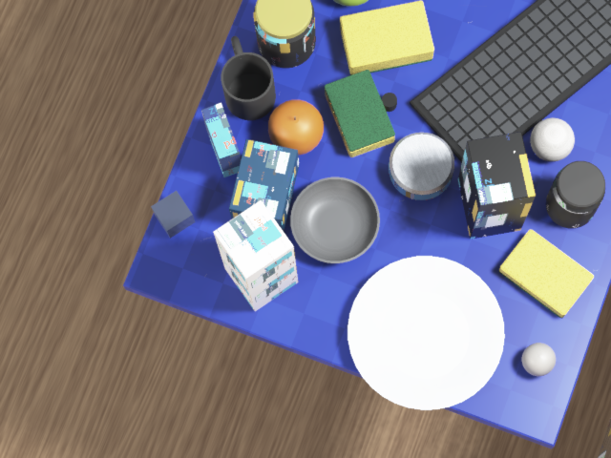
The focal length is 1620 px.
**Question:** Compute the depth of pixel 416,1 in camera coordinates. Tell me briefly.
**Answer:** 2.17 m, roughly.

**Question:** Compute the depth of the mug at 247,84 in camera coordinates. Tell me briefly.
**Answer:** 2.18 m, roughly.

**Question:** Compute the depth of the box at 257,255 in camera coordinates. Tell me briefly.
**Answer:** 1.92 m, roughly.

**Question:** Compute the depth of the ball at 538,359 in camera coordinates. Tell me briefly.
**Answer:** 2.04 m, roughly.

